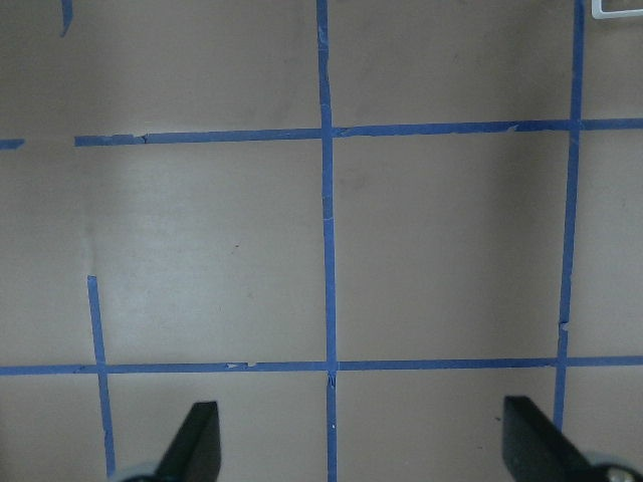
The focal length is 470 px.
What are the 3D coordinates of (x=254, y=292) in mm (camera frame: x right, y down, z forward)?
(-71, 53, 484)

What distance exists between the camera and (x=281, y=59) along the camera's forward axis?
446 millimetres

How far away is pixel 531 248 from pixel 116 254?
423mm

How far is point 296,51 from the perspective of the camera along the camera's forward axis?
444 mm

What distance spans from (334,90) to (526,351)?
1.084 feet

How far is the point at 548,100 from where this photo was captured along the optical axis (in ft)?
1.457

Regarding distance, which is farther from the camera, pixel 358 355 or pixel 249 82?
pixel 358 355

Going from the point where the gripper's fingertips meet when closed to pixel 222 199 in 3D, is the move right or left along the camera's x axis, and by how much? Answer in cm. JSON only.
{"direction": "left", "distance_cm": 11.3}

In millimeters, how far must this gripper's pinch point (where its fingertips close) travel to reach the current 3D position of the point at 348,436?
379

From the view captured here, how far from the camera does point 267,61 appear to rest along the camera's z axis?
0.447 metres

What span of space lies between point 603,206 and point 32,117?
571mm

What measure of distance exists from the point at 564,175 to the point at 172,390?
18.08 inches

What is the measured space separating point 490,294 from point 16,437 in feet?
1.777

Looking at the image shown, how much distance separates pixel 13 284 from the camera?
49.0cm

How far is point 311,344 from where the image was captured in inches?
19.31

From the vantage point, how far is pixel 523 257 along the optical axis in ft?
1.539

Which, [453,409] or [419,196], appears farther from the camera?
[453,409]

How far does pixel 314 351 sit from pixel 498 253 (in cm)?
21.3

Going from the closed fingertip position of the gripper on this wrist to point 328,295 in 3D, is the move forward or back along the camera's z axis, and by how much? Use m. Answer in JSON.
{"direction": "forward", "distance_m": 0.322}

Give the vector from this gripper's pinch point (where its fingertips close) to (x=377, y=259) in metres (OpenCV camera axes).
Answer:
(0.043, -0.039, 0.314)

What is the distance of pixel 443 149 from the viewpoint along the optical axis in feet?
1.491

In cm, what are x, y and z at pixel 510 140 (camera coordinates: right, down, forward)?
(18.1, -9.8, 45.1)

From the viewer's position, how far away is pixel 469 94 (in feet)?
1.461

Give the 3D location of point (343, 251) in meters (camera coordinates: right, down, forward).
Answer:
(0.020, 0.011, 0.474)

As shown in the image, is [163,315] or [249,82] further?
[163,315]
